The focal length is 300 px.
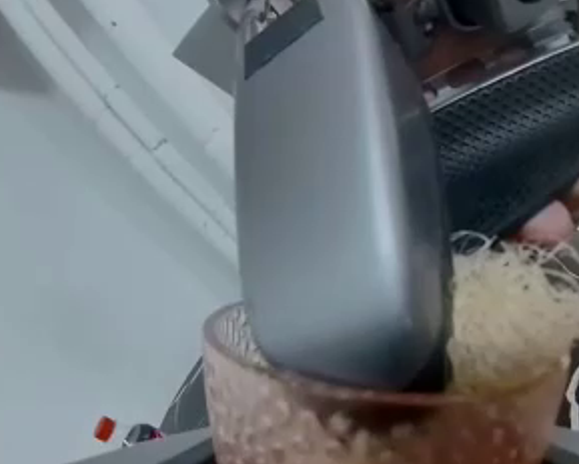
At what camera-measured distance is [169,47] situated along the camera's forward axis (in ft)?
1.92

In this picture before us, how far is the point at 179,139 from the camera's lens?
66.0cm

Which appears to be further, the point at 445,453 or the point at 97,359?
the point at 97,359

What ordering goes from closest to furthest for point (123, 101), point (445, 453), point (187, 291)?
point (445, 453) → point (123, 101) → point (187, 291)

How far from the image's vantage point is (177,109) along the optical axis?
0.60 meters

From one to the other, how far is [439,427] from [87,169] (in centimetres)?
112.2

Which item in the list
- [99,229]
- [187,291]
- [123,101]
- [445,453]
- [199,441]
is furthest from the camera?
[187,291]

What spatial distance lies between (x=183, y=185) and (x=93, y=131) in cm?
45.3

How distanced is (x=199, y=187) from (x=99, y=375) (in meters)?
0.52

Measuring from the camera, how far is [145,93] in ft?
2.04

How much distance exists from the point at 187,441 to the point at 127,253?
0.94 m

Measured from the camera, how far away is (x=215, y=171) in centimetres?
67.7

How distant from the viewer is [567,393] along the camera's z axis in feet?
0.46

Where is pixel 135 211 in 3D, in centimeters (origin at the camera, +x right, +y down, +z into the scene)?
(-49.7, -7.5, 96.9)

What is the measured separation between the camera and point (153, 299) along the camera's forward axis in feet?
2.85

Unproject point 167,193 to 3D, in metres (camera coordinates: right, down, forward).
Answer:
(-0.291, -0.096, 0.729)

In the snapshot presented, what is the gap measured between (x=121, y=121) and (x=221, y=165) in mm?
255

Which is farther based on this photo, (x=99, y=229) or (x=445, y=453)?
(x=99, y=229)

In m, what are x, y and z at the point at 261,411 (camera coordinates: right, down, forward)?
(-0.006, 0.032, 0.049)

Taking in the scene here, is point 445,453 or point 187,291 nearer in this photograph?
point 445,453

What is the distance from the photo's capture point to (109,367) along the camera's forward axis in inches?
27.02

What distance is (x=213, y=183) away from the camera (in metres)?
0.70

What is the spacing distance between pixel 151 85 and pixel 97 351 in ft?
2.03
